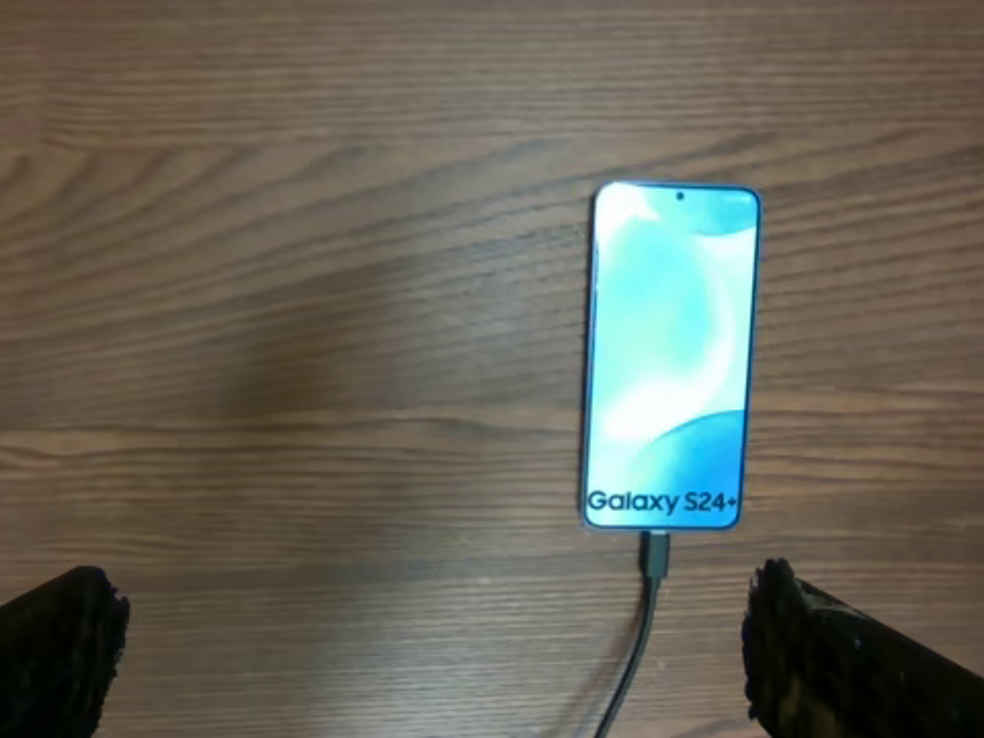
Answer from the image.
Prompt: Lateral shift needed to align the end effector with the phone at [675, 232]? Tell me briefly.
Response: 10.4 cm right, roughly.

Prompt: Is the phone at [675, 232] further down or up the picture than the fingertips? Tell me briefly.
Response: In the picture, the phone at [675, 232] appears further up.

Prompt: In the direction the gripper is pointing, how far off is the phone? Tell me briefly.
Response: Something like 22.3 cm.

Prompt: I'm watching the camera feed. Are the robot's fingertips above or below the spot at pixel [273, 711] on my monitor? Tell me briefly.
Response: The robot's fingertips appear above the spot at pixel [273, 711] in the photo.

